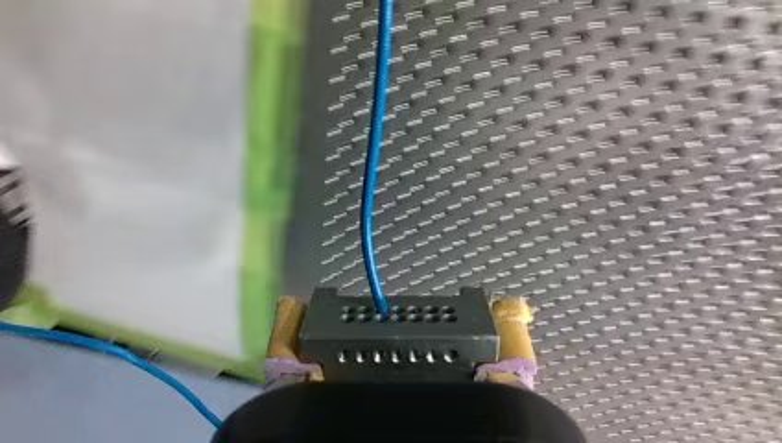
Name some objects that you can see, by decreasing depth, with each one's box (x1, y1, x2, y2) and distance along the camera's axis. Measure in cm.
- black round object: [0, 170, 30, 310]; 58.8 cm
- white paper sheet: [0, 0, 249, 356]; 47.1 cm

